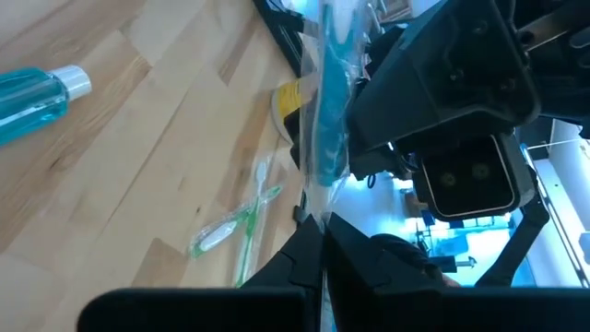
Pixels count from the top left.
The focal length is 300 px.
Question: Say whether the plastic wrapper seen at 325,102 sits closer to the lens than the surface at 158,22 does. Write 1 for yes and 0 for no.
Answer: 1

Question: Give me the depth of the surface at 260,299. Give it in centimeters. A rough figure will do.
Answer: 3 cm.

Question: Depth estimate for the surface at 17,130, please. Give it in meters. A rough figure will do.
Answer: 0.19 m.

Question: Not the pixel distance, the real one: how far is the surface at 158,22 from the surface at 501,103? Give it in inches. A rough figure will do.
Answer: 13 in.

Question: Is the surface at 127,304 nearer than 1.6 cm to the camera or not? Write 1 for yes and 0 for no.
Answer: 0

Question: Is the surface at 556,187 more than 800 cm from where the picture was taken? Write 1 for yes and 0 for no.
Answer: 0

